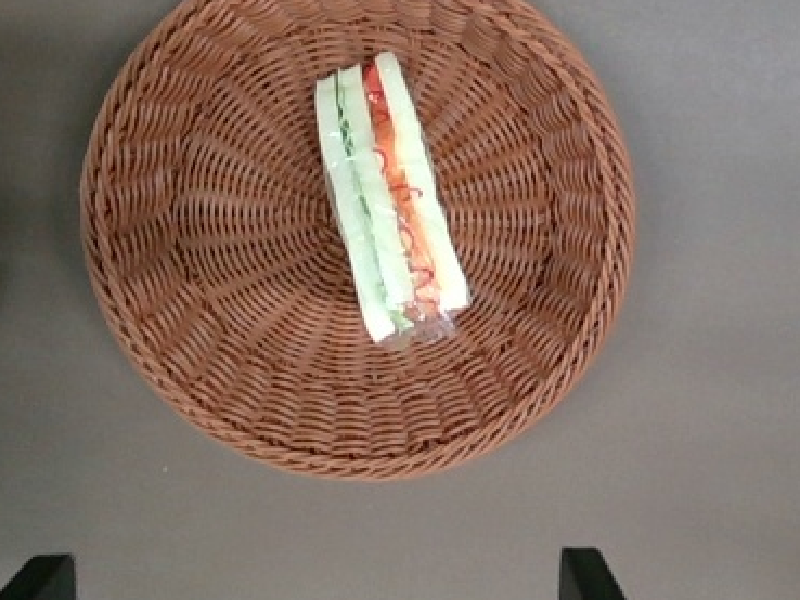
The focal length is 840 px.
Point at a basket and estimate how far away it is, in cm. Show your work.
Location: (211, 237)
Edge pixels: (83, 214), (634, 214)
Size in pixels = 634 − 83 = 551 px
True size ≈ 29.0 cm
Depth = focal length × true size ÷ size in pixels = 840 × 29.0 ÷ 551 = 44.2 cm
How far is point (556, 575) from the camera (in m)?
0.568
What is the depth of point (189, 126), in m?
0.473
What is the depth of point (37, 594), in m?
0.124
